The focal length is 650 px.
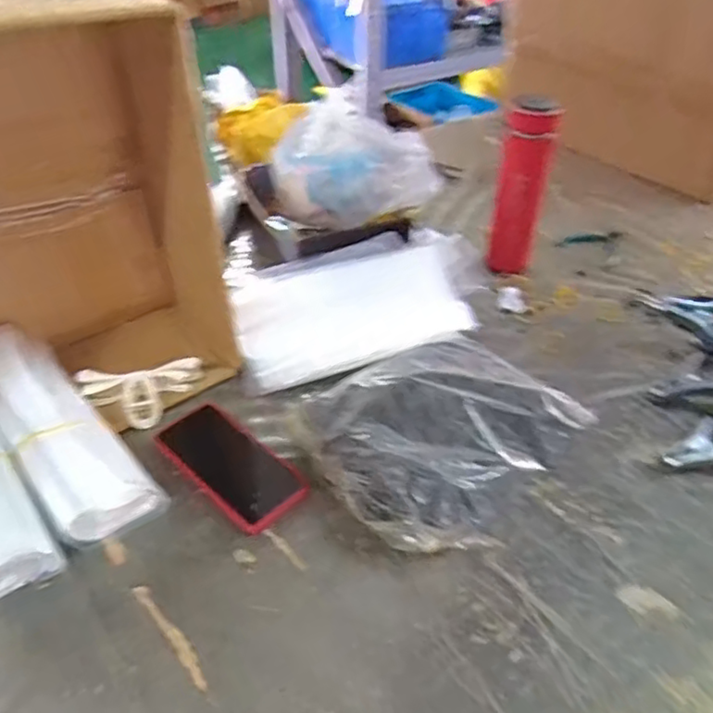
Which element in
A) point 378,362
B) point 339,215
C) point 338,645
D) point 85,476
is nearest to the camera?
point 338,645

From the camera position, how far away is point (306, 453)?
25.23 inches

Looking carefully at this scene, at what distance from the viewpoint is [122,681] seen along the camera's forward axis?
0.495 metres

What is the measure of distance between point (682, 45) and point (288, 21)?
1903 mm

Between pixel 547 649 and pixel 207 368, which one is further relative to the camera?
pixel 207 368

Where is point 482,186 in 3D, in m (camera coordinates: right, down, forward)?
(0.224, -0.300, 1.154)

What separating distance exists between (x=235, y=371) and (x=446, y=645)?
1.298 feet

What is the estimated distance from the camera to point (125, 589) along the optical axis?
1.822ft

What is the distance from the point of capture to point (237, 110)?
2516mm

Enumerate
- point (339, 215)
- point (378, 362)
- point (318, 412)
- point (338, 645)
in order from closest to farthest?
point (338, 645) → point (318, 412) → point (378, 362) → point (339, 215)

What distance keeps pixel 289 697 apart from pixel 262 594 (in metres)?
0.092

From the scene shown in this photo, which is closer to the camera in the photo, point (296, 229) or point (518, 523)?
point (518, 523)

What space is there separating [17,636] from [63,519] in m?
0.098

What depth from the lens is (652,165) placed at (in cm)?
120.0

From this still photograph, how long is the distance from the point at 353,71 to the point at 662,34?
4.983ft

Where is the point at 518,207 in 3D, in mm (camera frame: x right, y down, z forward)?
(221, -202, 886)

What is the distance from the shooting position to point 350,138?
94.8 cm

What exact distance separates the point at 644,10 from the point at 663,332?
0.600 meters

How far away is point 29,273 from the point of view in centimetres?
72.6

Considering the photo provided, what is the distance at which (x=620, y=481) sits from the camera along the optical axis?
0.654m

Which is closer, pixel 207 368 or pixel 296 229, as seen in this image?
pixel 207 368

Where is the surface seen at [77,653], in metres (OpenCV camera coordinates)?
(-0.224, 0.238, 0.512)

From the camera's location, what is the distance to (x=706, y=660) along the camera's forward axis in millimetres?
507
